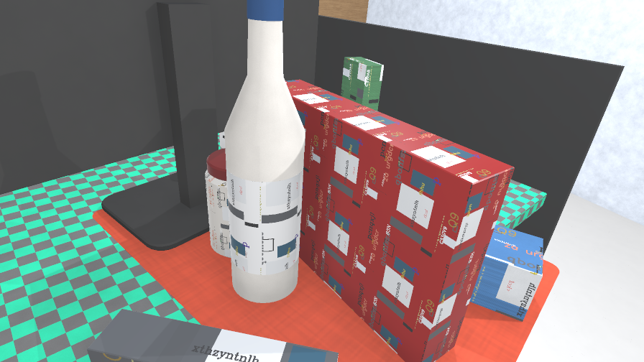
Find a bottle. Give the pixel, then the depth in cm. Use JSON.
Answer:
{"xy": [264, 166], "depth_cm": 34.0}

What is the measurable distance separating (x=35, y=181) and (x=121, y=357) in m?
0.23

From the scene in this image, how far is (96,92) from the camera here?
1.402 feet

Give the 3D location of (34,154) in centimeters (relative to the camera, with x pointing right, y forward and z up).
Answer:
(-30.2, 40.1, 2.8)

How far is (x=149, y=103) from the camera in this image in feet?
1.57

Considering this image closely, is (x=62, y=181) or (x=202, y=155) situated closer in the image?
(x=202, y=155)

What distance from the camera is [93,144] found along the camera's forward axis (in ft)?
1.46

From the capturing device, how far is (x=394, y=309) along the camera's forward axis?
1.173 feet

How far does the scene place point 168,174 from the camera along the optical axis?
0.66 meters

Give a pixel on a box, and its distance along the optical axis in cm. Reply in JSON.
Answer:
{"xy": [394, 219], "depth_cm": 32.9}

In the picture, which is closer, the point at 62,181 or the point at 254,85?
the point at 254,85

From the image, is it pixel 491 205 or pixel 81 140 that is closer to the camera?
pixel 491 205

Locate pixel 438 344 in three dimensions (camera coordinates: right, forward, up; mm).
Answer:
(107, 351, -150)

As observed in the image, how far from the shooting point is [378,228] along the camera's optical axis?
0.35m

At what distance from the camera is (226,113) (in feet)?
1.90

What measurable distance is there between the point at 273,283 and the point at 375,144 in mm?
189

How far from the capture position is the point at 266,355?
0.32 m

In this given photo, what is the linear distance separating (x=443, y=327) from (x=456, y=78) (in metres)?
0.69

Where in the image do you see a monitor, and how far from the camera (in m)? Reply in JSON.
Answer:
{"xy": [131, 95], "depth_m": 0.458}

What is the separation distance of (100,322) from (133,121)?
0.23 metres
